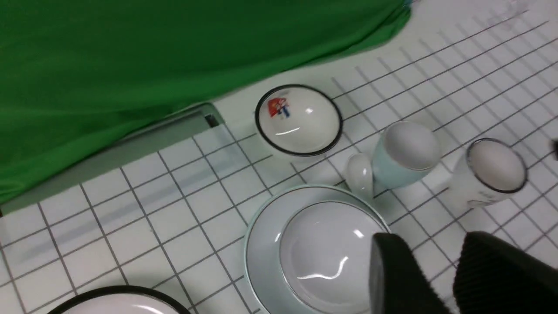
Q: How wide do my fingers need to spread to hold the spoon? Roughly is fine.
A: 4 cm
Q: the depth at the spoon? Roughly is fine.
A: 51 cm
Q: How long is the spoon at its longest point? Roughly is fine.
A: 6 cm
